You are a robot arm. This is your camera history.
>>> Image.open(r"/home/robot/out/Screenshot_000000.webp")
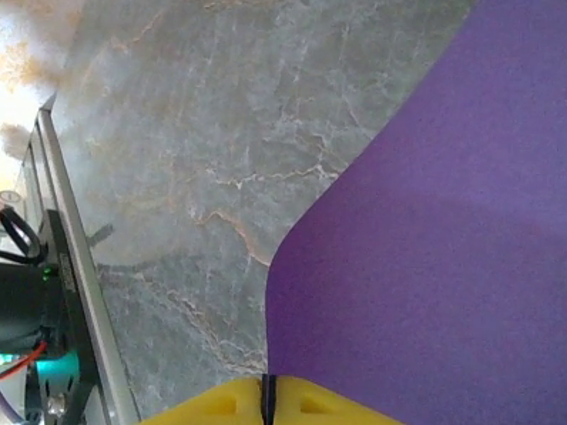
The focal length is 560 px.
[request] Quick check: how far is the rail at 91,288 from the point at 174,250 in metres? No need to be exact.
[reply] 0.12 m
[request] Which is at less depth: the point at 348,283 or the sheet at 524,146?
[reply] The sheet at 524,146
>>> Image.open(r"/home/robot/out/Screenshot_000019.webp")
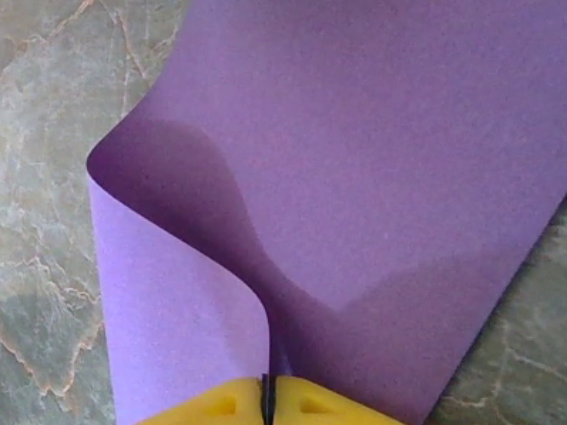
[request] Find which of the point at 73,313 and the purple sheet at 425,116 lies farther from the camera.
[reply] The point at 73,313
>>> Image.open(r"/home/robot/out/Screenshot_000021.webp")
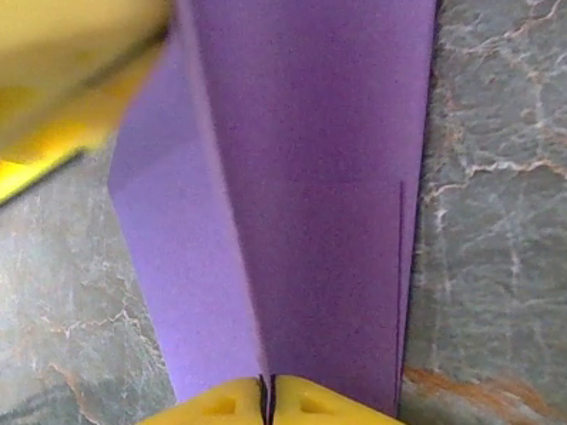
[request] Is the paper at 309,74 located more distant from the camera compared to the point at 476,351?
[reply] Yes
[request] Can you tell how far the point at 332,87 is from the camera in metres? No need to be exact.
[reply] 0.10 m
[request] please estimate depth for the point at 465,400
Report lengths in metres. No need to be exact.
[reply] 0.08 m
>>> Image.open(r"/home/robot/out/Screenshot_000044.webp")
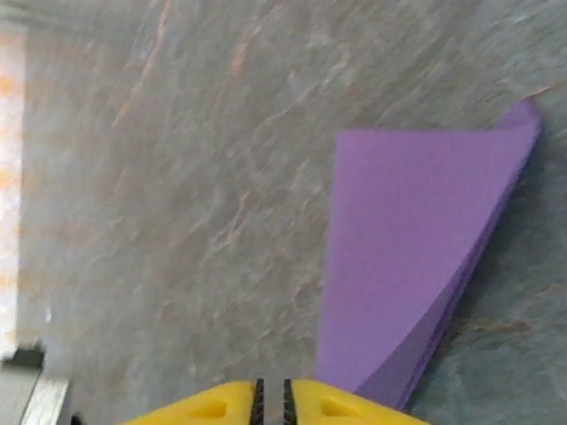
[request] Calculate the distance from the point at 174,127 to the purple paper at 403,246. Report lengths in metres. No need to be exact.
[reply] 0.20 m
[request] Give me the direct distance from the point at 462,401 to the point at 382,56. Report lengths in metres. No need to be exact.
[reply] 0.12 m
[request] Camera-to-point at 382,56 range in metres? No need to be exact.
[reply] 0.20 m
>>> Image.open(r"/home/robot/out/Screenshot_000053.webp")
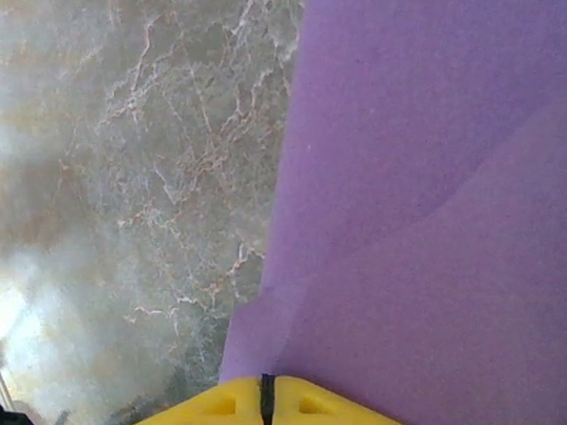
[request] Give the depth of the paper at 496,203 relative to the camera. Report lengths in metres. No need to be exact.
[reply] 0.06 m
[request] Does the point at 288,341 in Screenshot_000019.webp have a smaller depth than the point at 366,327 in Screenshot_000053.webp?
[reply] No
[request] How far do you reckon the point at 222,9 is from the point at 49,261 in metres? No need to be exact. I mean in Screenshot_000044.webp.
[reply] 0.38 m
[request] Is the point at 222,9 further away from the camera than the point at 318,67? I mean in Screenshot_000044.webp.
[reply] Yes
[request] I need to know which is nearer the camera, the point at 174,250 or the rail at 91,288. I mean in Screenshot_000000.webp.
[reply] The point at 174,250
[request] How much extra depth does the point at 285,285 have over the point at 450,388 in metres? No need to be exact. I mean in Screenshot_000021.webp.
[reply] 0.03 m
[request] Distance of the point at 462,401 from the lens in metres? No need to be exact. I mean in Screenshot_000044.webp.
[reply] 0.17 m
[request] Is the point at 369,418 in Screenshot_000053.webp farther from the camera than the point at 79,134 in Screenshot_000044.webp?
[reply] No
